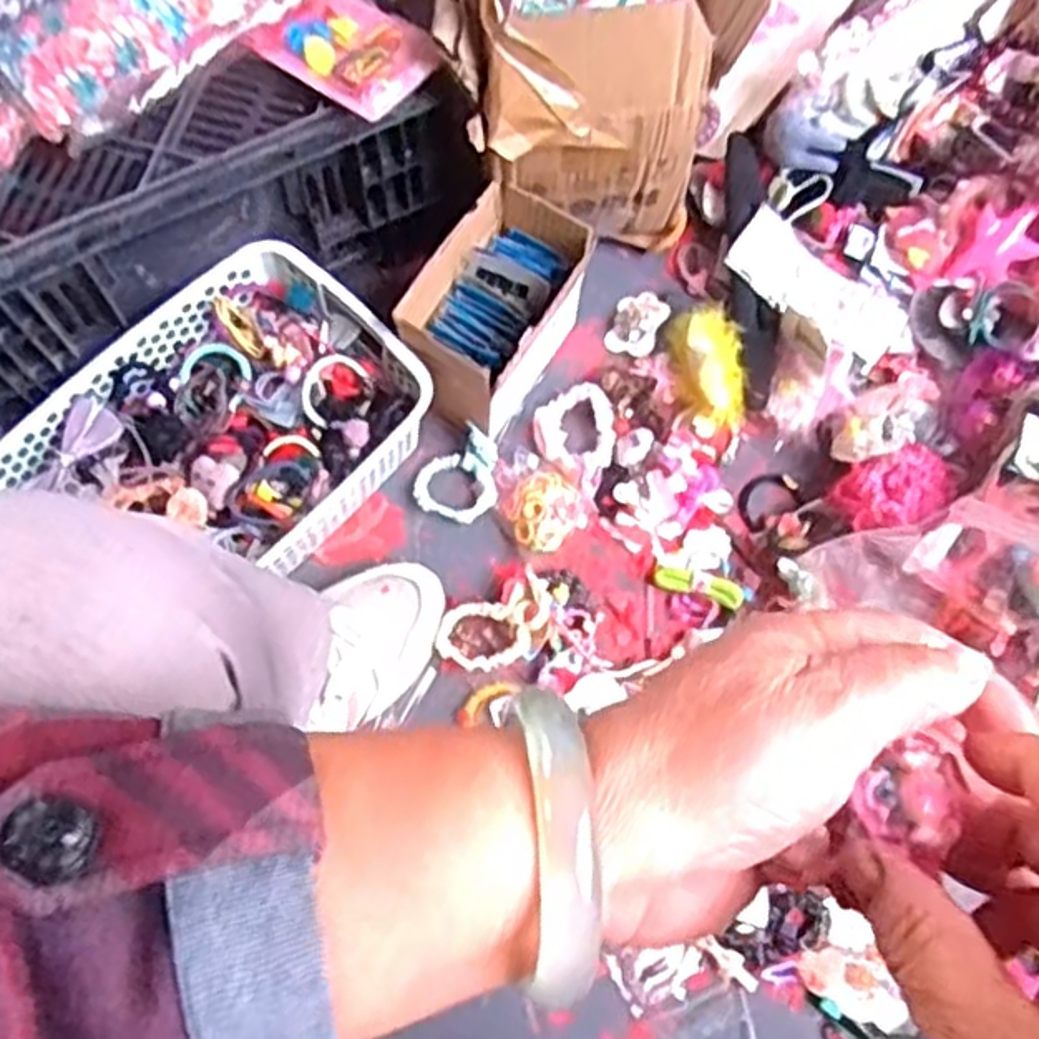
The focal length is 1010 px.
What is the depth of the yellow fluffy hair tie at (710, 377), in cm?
80.7
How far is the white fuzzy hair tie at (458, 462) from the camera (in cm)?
78.1
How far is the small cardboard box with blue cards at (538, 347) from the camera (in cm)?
77.6
